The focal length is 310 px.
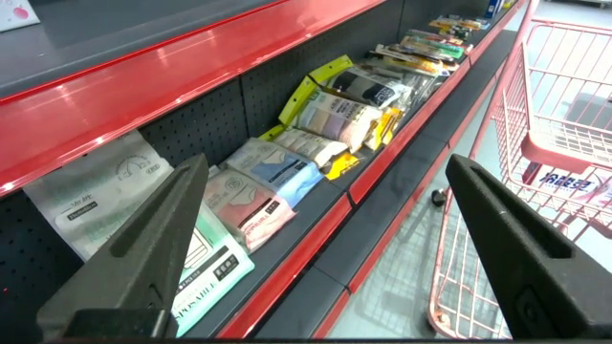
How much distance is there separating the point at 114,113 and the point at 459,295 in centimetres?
110.9

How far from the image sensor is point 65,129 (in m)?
0.17

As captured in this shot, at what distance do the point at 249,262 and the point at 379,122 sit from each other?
1.494 feet

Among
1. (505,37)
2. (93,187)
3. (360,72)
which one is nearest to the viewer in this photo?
(93,187)

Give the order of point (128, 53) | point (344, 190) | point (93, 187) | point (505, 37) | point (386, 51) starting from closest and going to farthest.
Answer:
point (128, 53)
point (93, 187)
point (344, 190)
point (386, 51)
point (505, 37)

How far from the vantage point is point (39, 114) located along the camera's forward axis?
16.6cm

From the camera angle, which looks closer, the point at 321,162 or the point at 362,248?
the point at 321,162

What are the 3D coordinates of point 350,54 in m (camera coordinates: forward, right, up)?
(1.024, 0.148, 0.394)

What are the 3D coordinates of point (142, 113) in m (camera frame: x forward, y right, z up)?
(0.202, -0.104, 0.040)

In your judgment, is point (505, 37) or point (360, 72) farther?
point (505, 37)

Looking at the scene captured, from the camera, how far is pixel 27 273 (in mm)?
511

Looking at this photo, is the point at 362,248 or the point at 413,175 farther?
the point at 413,175

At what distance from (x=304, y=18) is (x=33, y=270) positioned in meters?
0.58

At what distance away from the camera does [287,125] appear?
83.4 centimetres

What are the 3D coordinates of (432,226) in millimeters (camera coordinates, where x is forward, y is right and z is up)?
(1229, 499, -200)

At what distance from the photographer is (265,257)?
0.56 meters

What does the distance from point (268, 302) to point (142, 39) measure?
44.9 cm

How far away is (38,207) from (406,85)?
0.86m

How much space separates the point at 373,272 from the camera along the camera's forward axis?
1.09 metres

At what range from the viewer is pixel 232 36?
241mm

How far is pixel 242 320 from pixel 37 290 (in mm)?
358

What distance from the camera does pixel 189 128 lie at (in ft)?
2.17

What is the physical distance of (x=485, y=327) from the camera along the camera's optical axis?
36.27 inches
